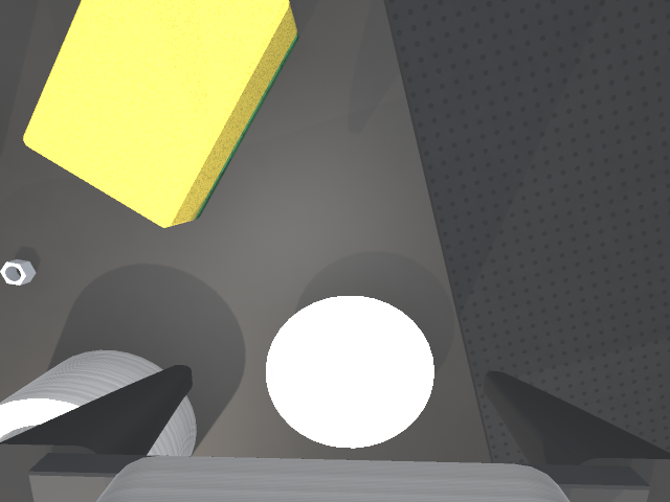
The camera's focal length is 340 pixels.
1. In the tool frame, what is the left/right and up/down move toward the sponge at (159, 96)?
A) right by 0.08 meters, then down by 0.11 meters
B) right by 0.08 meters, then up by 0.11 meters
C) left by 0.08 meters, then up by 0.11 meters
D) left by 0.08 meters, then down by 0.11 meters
C
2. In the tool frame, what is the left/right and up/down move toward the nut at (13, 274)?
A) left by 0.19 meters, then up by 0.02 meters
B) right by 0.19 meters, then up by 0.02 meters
A
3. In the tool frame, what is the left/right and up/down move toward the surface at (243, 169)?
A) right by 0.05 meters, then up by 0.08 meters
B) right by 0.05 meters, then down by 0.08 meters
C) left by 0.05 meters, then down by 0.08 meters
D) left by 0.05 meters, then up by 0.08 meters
D
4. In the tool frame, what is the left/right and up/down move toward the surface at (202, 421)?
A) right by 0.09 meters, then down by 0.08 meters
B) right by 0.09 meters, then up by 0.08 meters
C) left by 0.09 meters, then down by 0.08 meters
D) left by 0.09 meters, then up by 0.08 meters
C
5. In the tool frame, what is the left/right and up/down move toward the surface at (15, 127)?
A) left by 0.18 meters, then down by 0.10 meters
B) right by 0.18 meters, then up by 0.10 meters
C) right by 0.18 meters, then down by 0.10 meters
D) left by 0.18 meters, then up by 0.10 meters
D
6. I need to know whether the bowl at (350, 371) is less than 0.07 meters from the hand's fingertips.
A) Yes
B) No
B
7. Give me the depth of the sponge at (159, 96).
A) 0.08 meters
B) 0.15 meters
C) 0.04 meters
B
